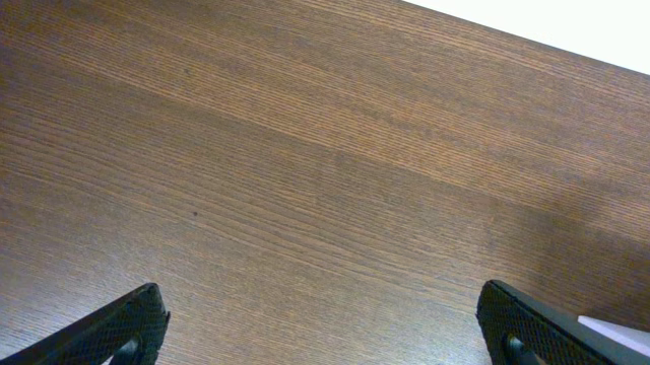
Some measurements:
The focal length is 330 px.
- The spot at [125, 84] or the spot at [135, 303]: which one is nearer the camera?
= spot at [135, 303]
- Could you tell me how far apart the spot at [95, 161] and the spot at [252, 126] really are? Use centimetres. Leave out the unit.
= 14.4
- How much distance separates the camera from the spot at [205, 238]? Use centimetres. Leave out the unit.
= 29.0
